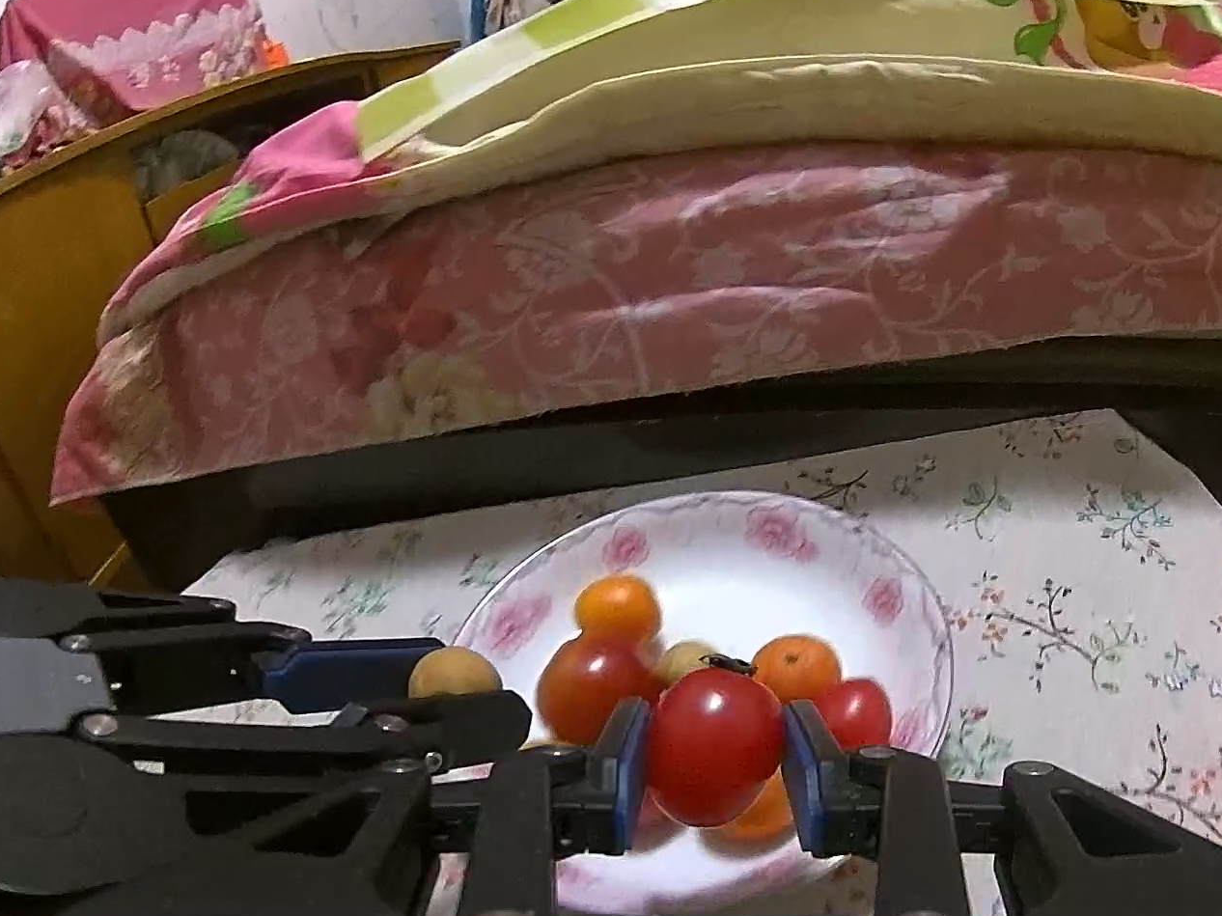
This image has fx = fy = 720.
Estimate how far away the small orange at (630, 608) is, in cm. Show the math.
Physical span ≈ 3.2 cm
Edge pixels: (578, 596), (661, 616)
Apparent span = sqrt((661 - 578)^2 + (616 - 596)^2) = 85 px
Distance from the camera = focal length * physical span / apparent span = 720 * 3.2 / 85 = 27.1 cm
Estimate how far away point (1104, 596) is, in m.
0.26
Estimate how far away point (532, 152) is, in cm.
27.9
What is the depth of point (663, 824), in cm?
21.9
